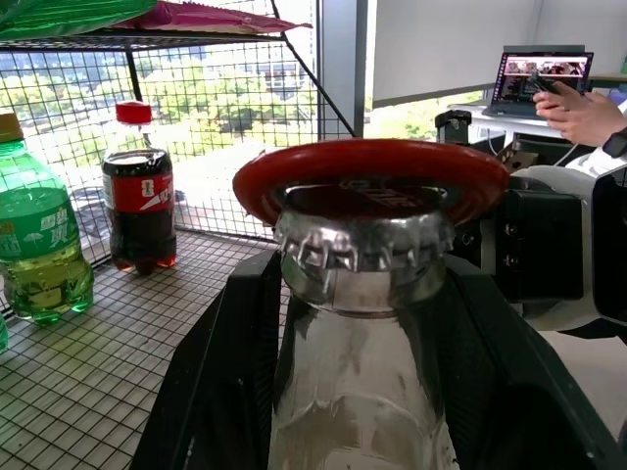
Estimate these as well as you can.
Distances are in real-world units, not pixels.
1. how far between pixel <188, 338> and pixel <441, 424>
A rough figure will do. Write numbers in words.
fifty-nine millimetres
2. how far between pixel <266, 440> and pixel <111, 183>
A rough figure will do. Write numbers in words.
three hundred twenty-one millimetres
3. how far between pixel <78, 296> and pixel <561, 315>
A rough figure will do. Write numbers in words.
three hundred thirty-seven millimetres
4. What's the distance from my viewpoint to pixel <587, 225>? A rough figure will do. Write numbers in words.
one hundred thirty-nine millimetres
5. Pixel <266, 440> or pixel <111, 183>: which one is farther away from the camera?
pixel <111, 183>
